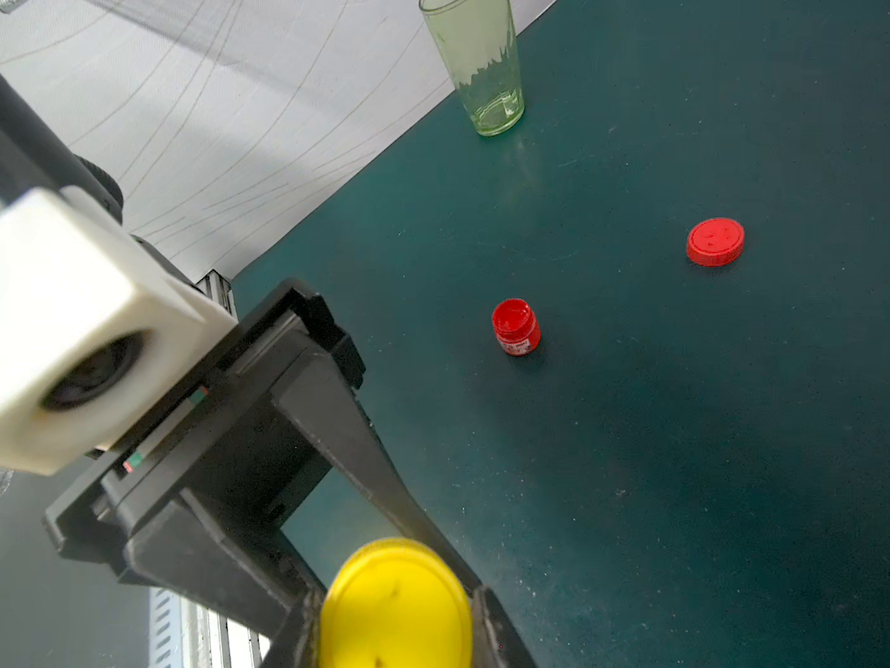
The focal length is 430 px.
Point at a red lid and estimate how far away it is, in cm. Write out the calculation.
Pixel: (715, 239)
Edges: (715, 218), (715, 266)
Size in pixels = 266 - 218 = 48 px
True size: about 3.5 cm
Depth = focal length * true size / size in pixels = 430 * 3.5 / 48 = 31.4 cm
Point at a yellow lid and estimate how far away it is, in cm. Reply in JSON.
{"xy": [394, 614], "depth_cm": 8.5}
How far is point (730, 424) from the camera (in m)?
0.264
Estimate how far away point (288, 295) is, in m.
0.137
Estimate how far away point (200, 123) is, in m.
0.517
